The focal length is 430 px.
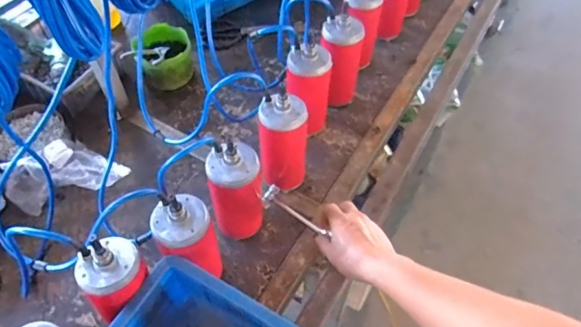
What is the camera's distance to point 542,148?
1.799 metres

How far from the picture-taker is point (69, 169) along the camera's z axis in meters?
0.745

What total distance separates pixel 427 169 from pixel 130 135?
1196 mm

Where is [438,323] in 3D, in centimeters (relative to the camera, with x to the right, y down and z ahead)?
(15.7, 17.0, 46.1)

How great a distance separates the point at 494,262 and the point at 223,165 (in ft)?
4.042

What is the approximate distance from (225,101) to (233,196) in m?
0.341

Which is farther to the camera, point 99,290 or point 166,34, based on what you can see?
point 166,34

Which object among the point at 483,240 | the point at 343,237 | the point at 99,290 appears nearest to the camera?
the point at 99,290

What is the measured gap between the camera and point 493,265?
1477 millimetres

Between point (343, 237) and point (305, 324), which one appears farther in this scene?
point (305, 324)

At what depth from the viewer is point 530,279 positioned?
1.438m

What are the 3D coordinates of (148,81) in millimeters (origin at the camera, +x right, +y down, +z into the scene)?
(-298, -172, 896)

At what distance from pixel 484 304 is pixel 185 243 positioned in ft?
1.120

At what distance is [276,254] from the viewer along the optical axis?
0.700 metres

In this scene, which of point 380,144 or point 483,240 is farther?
point 483,240

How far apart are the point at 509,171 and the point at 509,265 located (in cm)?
35.8

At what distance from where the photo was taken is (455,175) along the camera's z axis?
1.646 metres

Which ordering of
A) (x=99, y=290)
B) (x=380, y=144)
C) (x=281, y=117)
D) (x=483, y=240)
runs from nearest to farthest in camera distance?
1. (x=99, y=290)
2. (x=281, y=117)
3. (x=380, y=144)
4. (x=483, y=240)

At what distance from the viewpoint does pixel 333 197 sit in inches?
29.71

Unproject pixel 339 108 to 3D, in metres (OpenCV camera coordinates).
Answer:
(0.100, -0.113, 0.889)

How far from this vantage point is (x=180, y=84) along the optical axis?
34.83 inches

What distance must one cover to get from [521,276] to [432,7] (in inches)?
36.65

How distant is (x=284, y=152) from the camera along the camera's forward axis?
0.688 meters
